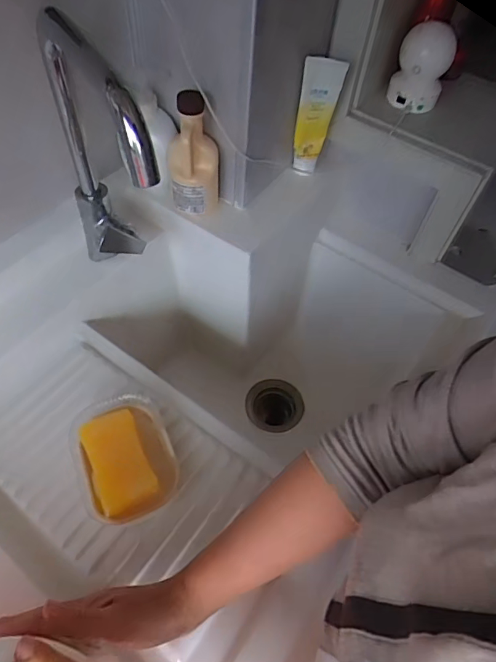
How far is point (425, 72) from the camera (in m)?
0.68
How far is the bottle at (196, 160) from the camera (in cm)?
62.9
